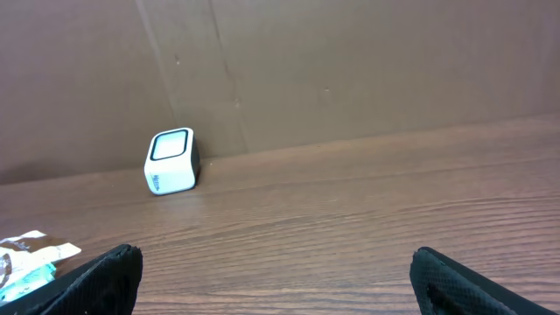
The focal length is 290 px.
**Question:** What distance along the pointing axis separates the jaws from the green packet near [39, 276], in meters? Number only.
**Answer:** 0.173

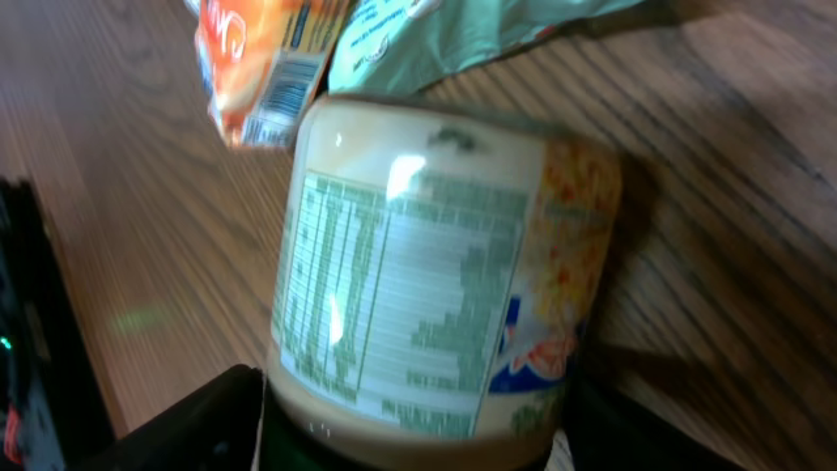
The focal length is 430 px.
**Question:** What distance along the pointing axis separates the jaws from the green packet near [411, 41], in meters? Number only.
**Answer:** 0.044

